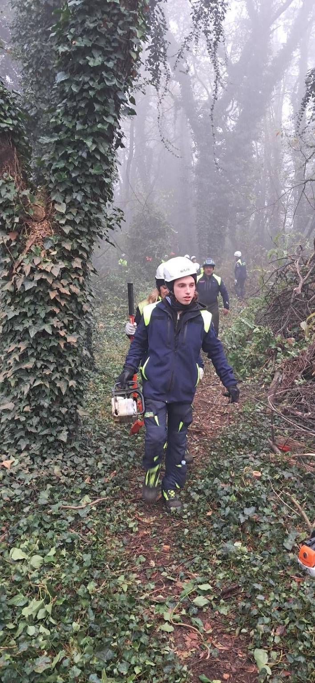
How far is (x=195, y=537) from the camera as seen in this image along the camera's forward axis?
3.39m

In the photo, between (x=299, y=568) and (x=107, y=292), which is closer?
(x=299, y=568)

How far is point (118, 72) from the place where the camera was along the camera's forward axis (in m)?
3.95

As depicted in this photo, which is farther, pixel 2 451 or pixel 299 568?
pixel 2 451

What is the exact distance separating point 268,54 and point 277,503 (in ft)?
101

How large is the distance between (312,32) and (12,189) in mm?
42857

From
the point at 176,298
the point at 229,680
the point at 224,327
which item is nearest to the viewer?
the point at 229,680

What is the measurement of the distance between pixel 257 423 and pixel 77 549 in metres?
2.88

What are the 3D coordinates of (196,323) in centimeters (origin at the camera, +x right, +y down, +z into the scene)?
(37, -18, 379)

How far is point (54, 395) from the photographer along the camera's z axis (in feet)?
13.2

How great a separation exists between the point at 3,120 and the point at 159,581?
4.13 meters

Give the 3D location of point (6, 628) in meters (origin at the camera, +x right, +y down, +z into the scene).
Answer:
(-0.89, 1.69, 2.35)

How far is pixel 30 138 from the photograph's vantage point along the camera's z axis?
5.88 m

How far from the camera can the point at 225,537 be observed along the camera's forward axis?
129 inches

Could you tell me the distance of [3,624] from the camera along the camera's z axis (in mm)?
2346

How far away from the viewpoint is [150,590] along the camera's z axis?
2.88 metres

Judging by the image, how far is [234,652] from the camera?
245cm

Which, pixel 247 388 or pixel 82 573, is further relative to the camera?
pixel 247 388

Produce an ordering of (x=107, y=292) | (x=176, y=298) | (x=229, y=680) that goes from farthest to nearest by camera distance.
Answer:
(x=107, y=292), (x=176, y=298), (x=229, y=680)

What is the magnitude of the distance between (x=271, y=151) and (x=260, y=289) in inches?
944

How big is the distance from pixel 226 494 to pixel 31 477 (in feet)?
5.89

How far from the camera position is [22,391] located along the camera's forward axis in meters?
3.88

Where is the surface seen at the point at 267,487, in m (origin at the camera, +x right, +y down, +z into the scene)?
(1.02, 1.36, 3.71)
